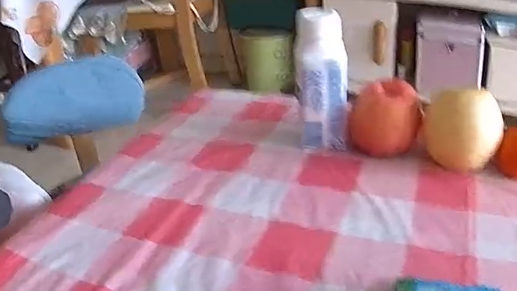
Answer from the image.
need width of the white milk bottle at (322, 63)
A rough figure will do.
5 centimetres.

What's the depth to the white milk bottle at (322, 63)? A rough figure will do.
41 centimetres.

